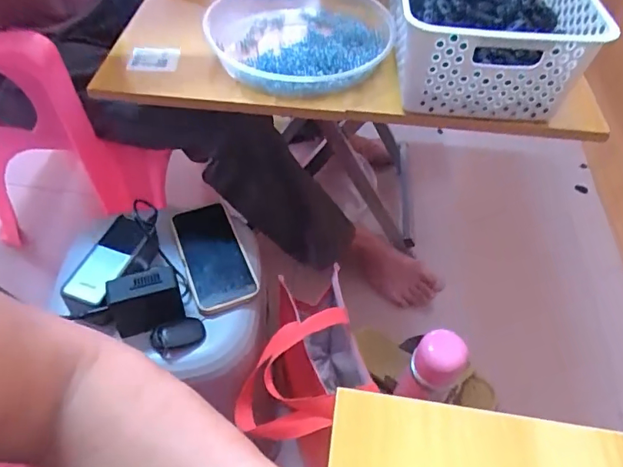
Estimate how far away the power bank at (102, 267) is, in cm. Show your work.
Edge pixels: (139, 216), (75, 302)
True span ≈ 13.3 cm
Span in the image = √((139 - 75)² + (302 - 216)²) = 107 px
Focal length ≈ 500 px
Depth = focal length · true span / span in the image = 500 · 13.3 / 107 = 62.1 cm
